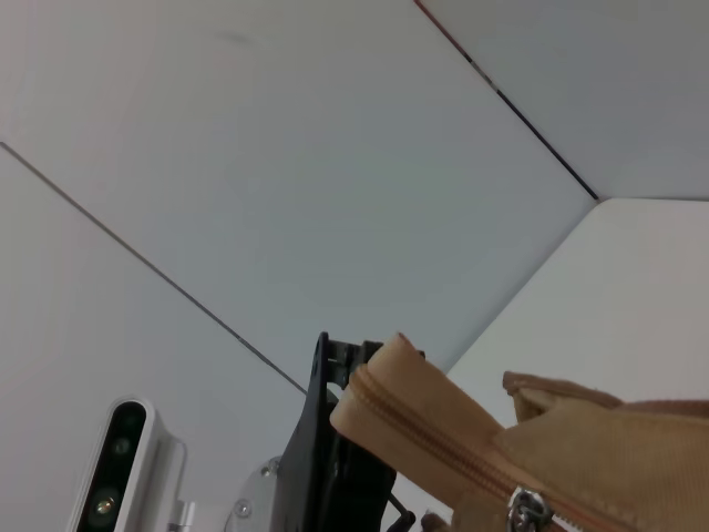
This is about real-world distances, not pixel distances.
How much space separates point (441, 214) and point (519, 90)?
15.7cm

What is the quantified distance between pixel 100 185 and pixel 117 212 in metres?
0.030

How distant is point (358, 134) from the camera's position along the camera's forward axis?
0.726m

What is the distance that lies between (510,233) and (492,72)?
0.182m

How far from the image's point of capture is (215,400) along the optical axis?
0.725m

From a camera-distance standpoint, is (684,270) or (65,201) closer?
(684,270)

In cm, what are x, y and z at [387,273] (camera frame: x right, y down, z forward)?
(2.8, 0.6, 75.5)

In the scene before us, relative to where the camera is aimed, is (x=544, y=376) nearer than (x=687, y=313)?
No

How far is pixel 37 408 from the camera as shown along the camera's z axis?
688mm

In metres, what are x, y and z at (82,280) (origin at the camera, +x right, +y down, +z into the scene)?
(-0.280, 0.013, 0.678)

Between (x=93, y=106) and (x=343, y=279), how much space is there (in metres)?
0.307

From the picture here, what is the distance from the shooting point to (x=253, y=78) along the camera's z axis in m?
0.691

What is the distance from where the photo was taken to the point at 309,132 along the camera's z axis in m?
0.713

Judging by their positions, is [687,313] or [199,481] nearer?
[687,313]

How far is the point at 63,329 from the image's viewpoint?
0.681 meters

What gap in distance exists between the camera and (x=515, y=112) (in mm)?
764

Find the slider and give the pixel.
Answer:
(528, 511)

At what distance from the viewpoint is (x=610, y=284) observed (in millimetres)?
659

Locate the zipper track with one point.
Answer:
(432, 438)
